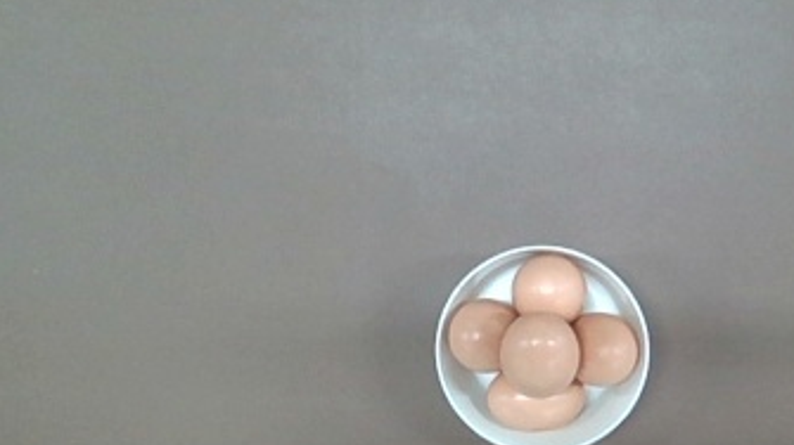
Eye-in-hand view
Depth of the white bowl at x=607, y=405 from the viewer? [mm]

I'd estimate 525 mm.

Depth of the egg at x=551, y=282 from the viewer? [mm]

I'd estimate 502 mm.

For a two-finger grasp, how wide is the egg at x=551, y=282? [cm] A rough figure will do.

4 cm or so.

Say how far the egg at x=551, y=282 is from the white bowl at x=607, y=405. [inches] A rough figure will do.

Around 3 in, point to point.

